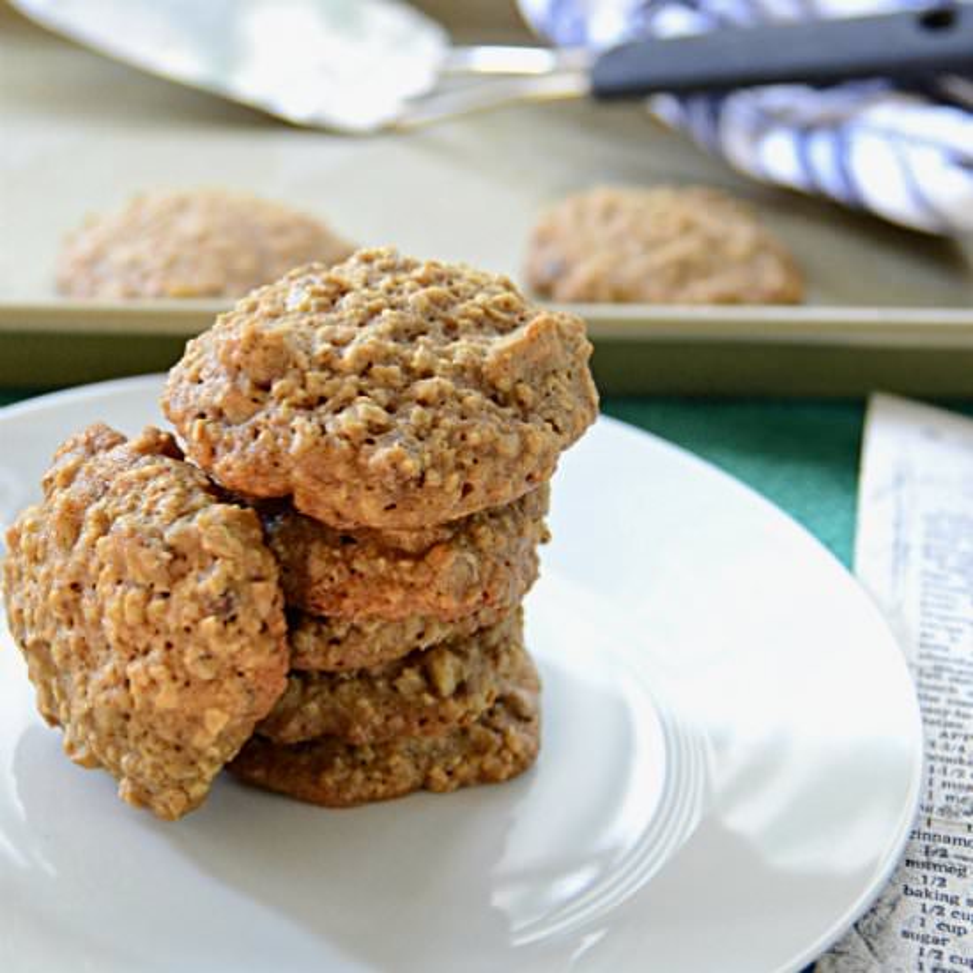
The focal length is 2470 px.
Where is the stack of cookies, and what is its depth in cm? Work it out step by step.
Location: (391, 510)
Edges: (381, 250), (402, 791)
Apparent span = √((402 - 381)² + (791 - 250)²) = 541 px
Actual span ≈ 8.2 cm
Depth = focal length · actual span / apparent span = 2470 · 8.2 / 541 = 37.4 cm
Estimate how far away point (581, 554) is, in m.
0.456
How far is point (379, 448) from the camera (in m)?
0.359
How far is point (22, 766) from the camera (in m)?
0.390
